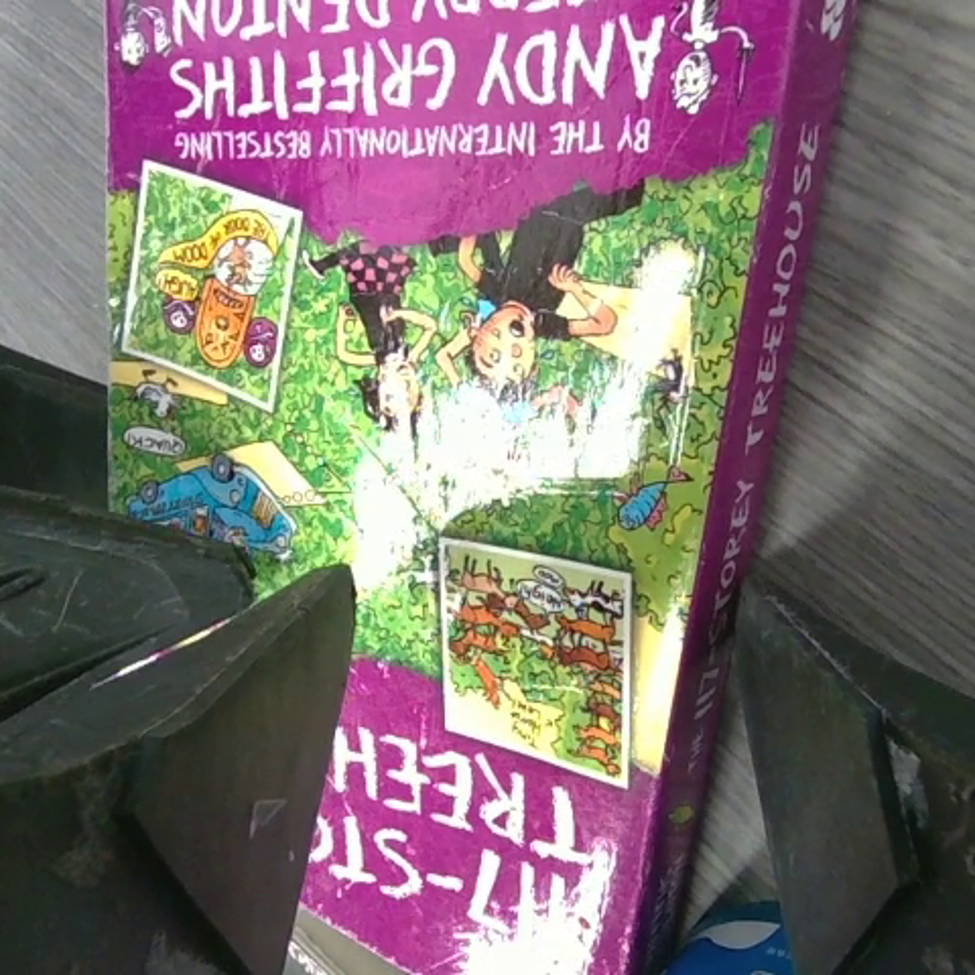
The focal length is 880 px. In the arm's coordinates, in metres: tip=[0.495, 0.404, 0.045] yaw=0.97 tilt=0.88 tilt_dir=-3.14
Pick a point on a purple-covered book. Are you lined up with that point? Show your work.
Purple-covered book: pixel (464, 202)
Where the gripper would land, going straight down: (537, 589)
Gap right in the picture ≈ -0.010 m
Gap up in the picture ≈ 0.064 m
Picture right, in the arm's axes = (cos(yaw), sin(yaw)) = (cos(0.97), sin(0.97)) = (0.565, 0.825)
Picture up, in the arm's axes = (-sin(yaw), cos(yaw)) = (-0.825, 0.565)
Move = gap right × picture right + gap up × picture up = -0.010 × (0.565, 0.825) + 0.064 × (-0.825, 0.565) = (-0.058, 0.028) m
New position = tip + move = (0.495, 0.404) + (-0.058, 0.028) = (0.437, 0.432) m
Length of the move = √((-0.058)² + 0.028²) = 0.064 m
Lined up (within 0.02 m)? 0.064 ≥ 0.02, so no
